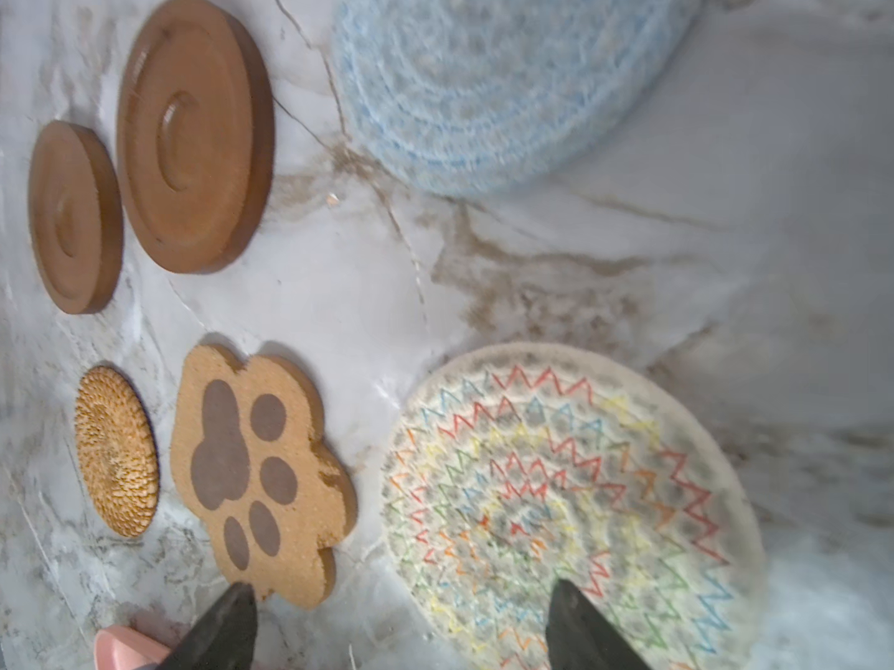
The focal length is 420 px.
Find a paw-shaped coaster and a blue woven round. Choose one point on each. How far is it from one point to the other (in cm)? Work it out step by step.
Paw-shaped coaster: at (263, 481), depth ≈ 19.0 cm
Blue woven round: at (487, 84), depth ≈ 11.5 cm
Difference across the image ≈ 14.8 cm
Depth difference = 19.0 − 11.5 = 7.5 cm
Total distance = √(difference across the image² + depth difference²) = √(14.8² + 7.5²) = 16.6 cm
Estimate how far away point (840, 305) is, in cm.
8.8
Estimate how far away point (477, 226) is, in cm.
12.8
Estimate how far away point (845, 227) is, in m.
0.086
